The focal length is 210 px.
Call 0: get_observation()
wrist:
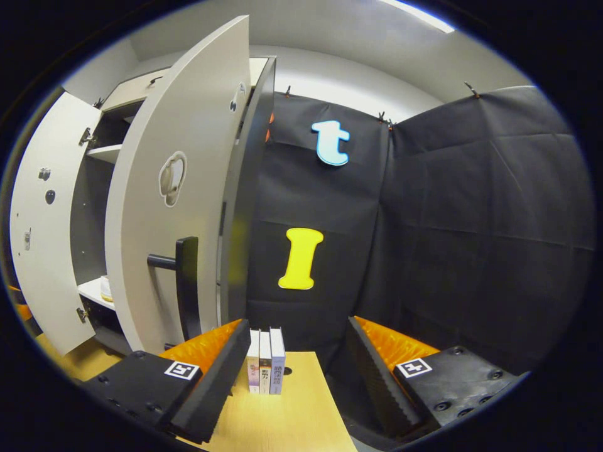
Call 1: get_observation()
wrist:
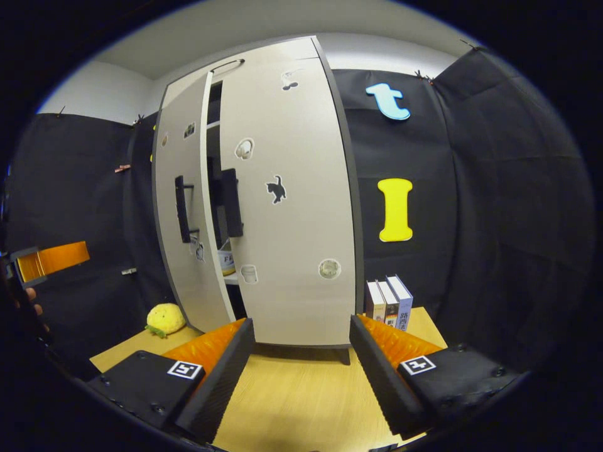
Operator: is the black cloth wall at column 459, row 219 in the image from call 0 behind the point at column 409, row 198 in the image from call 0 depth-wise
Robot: No.
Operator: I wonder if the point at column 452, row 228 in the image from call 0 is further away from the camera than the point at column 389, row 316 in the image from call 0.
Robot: No.
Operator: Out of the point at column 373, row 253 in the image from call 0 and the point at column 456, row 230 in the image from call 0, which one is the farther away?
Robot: The point at column 373, row 253 in the image from call 0.
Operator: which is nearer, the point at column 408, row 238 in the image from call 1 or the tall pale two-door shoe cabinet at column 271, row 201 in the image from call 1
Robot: The tall pale two-door shoe cabinet at column 271, row 201 in the image from call 1.
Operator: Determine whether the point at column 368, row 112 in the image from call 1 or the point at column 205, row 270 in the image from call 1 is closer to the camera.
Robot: The point at column 205, row 270 in the image from call 1.
